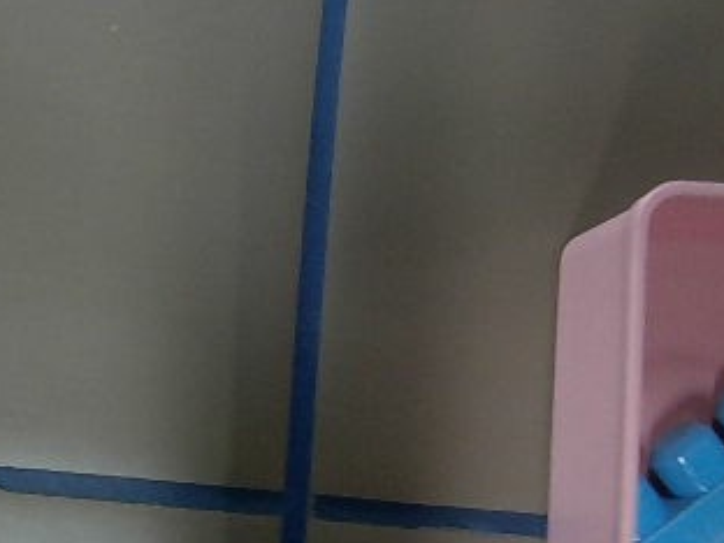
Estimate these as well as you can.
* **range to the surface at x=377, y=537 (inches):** 17.9
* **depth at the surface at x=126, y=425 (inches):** 17.3
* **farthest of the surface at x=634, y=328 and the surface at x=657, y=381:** surface at x=657, y=381
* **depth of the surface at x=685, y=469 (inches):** 16.9
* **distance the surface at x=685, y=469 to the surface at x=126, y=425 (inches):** 8.7
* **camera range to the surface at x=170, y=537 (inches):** 17.4
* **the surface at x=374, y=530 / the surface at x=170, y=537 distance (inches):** 3.3
